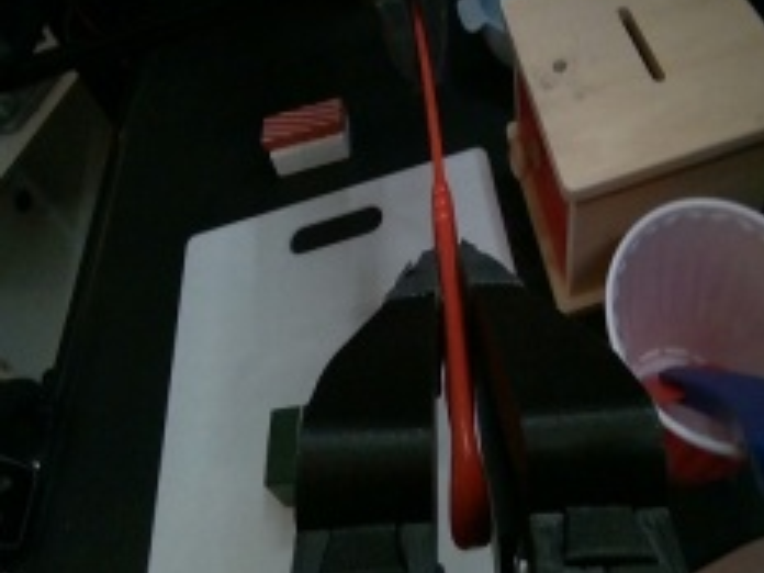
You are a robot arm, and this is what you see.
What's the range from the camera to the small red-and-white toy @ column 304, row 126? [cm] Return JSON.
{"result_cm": 46.6}

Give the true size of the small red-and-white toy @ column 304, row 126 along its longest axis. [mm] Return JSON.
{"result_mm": 77}

